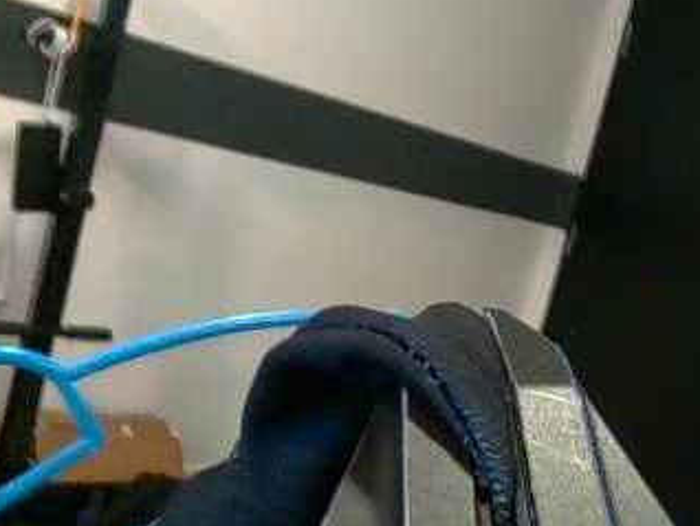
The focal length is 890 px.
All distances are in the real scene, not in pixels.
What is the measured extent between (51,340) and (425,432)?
128.0 centimetres

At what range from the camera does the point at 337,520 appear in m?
0.077

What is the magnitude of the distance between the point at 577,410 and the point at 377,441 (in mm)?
19

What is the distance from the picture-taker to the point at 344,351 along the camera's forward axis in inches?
3.68

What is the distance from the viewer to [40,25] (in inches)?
49.40

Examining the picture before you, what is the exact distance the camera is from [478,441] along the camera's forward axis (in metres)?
0.078

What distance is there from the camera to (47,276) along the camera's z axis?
1.254 metres

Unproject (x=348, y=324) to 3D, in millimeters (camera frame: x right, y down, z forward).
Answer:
(0, 7, 103)

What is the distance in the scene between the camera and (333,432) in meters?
0.099

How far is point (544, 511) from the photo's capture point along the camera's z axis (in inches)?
2.87

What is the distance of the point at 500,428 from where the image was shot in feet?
0.265

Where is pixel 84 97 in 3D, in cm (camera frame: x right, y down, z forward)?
(-36.4, -22.8, 123.8)

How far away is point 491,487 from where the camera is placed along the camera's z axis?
75 mm

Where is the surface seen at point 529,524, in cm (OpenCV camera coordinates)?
(1.4, 2.1, 7.2)
